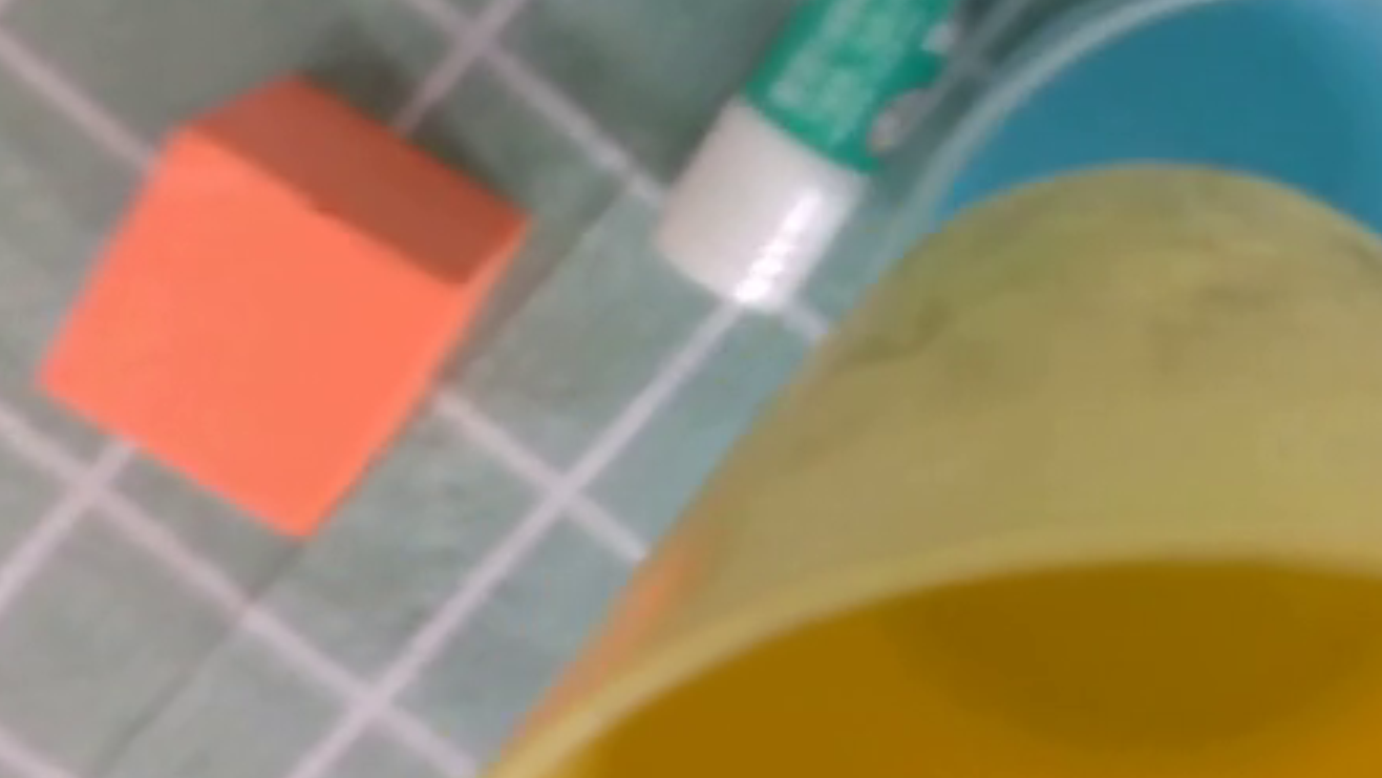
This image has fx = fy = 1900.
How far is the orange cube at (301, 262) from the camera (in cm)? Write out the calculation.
True size ≈ 5.2 cm
Edges: (177, 468), (382, 128)
Size in the image = √((382 - 177)² + (468 - 128)²) = 397 px
Distance = focal length × true size / size in the image = 1900 × 5.2 / 397 = 24.9 cm
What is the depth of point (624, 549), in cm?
28.2
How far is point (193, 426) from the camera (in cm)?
23.3
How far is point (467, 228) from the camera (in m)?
0.252
